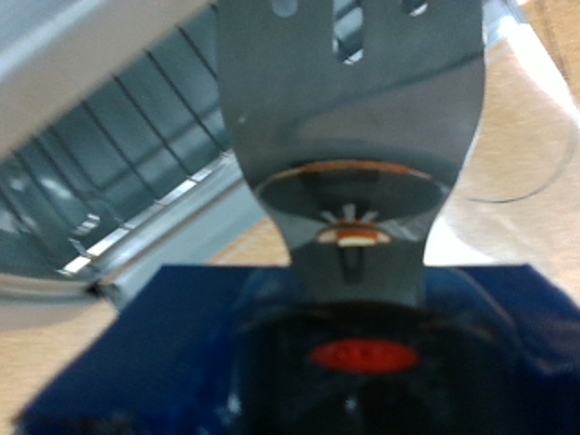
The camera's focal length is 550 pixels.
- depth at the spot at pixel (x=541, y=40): 391 mm
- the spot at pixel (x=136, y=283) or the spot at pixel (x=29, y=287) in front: The spot at pixel (x=29, y=287)
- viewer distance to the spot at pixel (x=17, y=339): 371 mm
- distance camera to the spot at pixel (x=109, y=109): 246 mm
